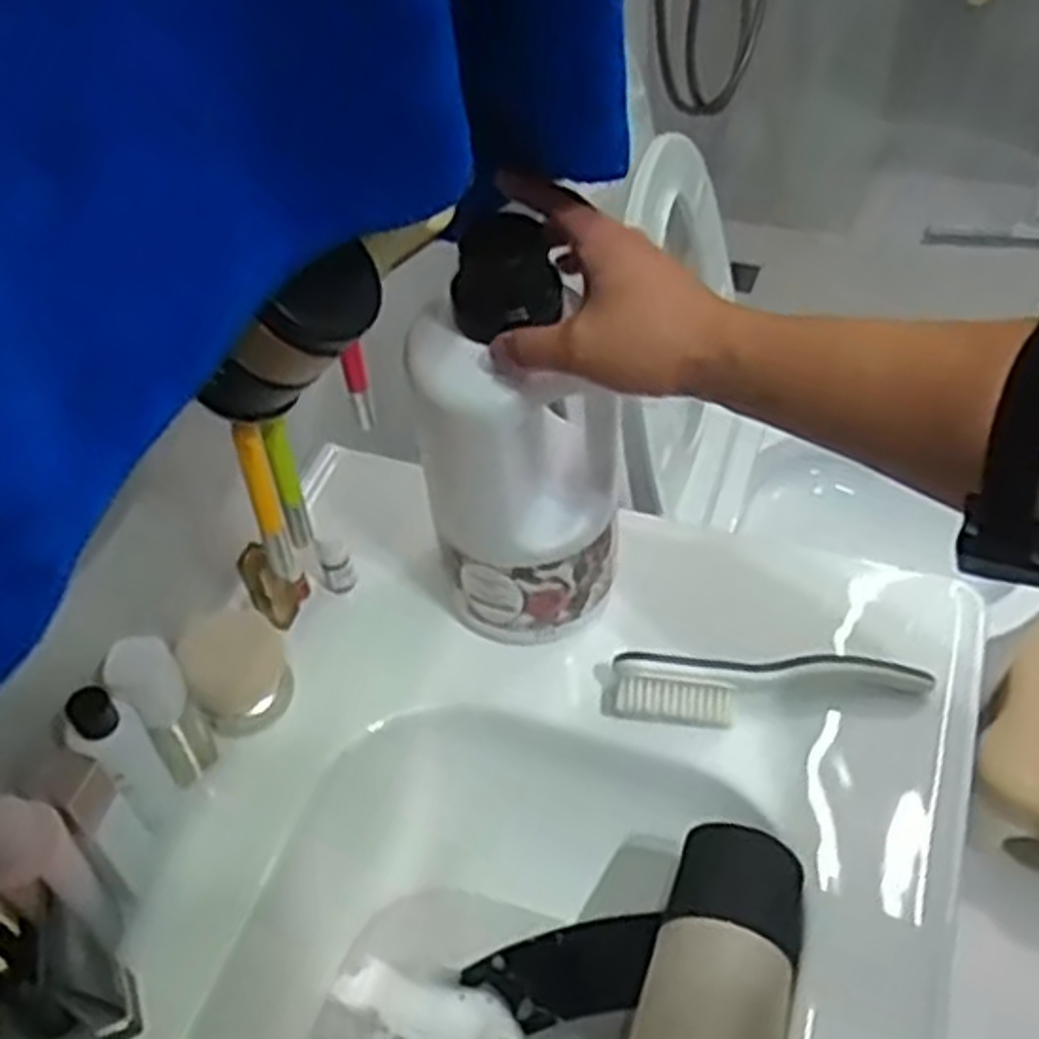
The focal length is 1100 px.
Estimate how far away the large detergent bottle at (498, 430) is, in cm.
66.4
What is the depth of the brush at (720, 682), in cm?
69.0
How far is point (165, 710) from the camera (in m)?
0.646
